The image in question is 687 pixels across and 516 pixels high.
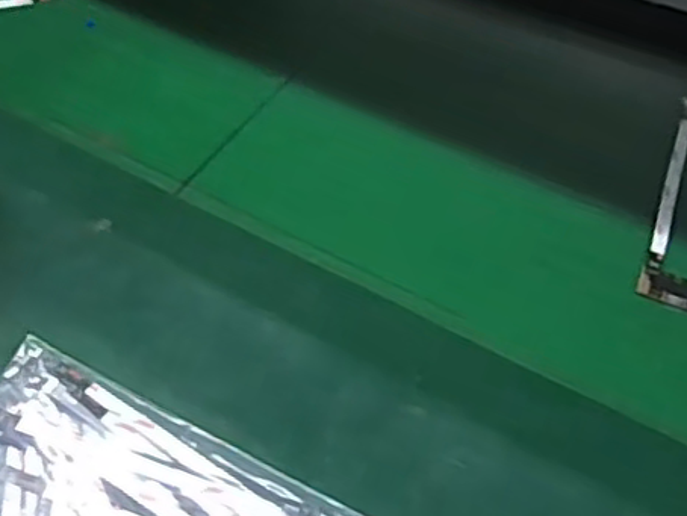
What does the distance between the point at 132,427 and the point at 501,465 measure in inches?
6.62

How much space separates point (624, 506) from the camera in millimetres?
386

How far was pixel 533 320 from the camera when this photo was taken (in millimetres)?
467

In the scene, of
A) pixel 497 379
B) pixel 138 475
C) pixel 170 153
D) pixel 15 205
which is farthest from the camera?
pixel 170 153

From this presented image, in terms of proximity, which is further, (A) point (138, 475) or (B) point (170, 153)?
(B) point (170, 153)

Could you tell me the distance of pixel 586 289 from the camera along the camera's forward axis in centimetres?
47.8

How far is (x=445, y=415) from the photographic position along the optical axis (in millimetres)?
405

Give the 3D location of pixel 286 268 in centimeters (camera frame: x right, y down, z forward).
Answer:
(-3.0, 0.5, 45.0)

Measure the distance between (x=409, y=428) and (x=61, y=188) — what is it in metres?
0.231

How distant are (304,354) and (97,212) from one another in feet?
0.469

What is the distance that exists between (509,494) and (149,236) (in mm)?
223

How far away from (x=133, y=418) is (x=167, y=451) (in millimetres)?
24

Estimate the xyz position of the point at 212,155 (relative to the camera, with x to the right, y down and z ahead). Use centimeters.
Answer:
(-8.0, -6.3, 51.4)

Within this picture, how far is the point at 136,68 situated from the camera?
21.09 inches

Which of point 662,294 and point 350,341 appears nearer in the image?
point 350,341

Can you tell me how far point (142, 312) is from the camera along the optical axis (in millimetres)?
429

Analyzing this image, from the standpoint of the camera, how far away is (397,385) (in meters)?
0.410

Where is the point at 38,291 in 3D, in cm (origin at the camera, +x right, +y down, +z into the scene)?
(-15.6, 1.7, 42.7)

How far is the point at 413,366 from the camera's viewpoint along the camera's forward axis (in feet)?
1.360

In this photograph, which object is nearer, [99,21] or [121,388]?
[121,388]

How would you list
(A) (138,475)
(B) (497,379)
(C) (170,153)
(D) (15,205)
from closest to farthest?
(A) (138,475)
(B) (497,379)
(D) (15,205)
(C) (170,153)

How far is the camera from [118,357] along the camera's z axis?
1.351 ft

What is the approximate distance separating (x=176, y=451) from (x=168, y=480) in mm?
15
